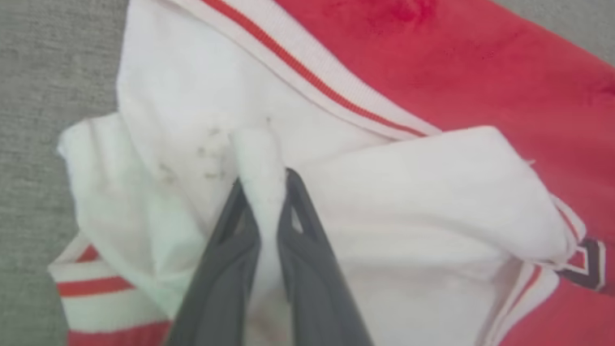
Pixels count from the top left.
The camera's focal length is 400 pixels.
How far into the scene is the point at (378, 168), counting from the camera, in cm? ~13.1 centimetres
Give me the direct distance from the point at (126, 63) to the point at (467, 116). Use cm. ~12.6 centimetres
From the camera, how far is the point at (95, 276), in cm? ~10.2 centimetres
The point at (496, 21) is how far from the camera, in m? ~0.170 metres
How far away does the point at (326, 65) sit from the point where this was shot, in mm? ~141 millimetres
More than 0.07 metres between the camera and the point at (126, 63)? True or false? true
